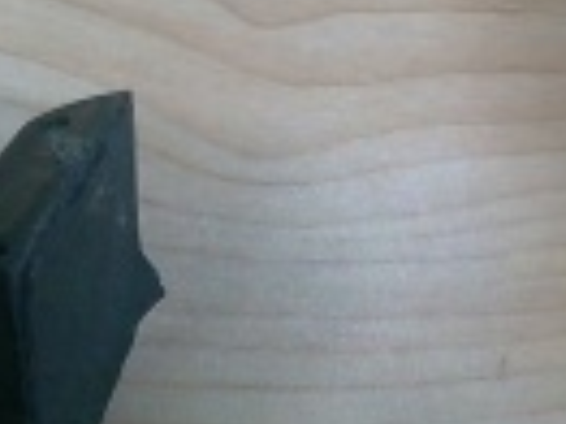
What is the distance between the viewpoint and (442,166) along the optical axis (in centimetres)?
15.7

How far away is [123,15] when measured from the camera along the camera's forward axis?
0.469ft

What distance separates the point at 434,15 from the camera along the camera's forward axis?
17.1cm

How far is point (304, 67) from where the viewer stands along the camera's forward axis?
0.154 meters

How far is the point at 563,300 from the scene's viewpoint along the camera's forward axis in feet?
0.513

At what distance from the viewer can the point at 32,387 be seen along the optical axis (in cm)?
7.2

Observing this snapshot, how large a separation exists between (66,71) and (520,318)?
3.15 inches

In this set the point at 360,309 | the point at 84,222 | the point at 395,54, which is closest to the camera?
the point at 84,222

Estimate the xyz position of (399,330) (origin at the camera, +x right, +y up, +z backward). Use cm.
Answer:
(1.7, -1.7, -14.1)

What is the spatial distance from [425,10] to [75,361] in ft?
0.365

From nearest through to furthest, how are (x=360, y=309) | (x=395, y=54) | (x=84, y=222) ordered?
(x=84, y=222) < (x=360, y=309) < (x=395, y=54)

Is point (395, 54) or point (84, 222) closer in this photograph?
point (84, 222)

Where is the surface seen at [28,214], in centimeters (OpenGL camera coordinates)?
(-2.0, 0.0, -7.5)

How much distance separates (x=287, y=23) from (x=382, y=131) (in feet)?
0.079

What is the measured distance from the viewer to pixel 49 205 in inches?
3.00

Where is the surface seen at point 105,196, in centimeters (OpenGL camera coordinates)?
(-1.7, 0.2, -8.8)

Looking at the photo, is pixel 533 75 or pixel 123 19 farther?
pixel 533 75

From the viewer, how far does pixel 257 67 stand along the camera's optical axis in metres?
0.149

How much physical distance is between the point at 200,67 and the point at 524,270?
63 mm

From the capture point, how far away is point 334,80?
0.510 feet

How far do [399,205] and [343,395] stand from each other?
3.3 cm

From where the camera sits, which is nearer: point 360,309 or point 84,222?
point 84,222
